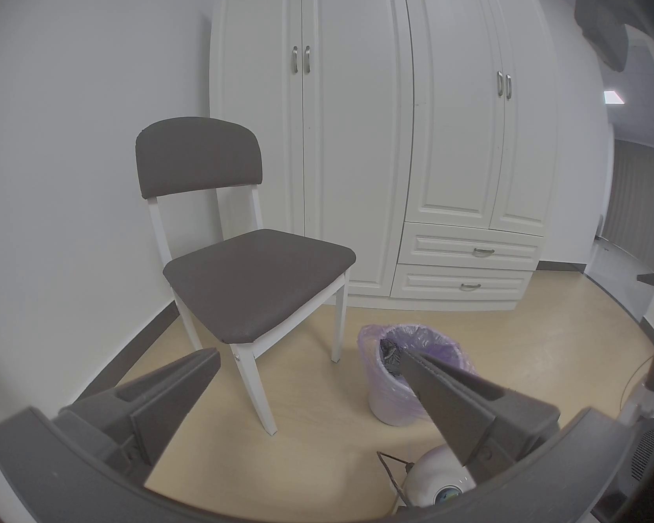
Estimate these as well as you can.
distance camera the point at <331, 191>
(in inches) 29.6 inches.
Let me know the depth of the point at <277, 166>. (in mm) 723 millimetres.
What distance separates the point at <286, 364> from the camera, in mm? 684 millimetres.
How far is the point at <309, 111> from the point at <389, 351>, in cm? 80.6 centimetres.
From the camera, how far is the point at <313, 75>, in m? 0.559 metres.
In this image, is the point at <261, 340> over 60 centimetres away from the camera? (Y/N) N.
